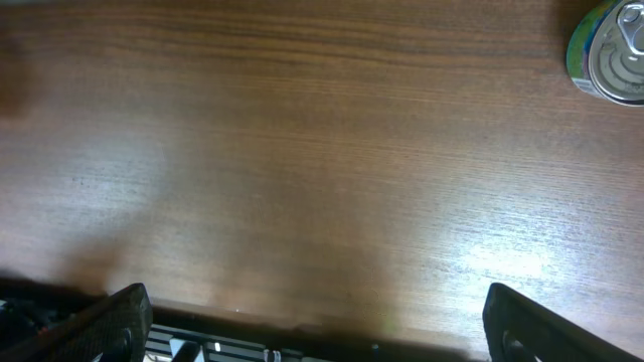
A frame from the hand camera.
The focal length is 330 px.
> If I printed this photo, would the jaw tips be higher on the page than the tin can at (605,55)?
no
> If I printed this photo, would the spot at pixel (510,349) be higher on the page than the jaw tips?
no
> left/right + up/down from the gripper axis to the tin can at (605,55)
18.7 centimetres to the right, 5.7 centimetres up
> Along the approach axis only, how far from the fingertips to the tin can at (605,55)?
15.7 centimetres
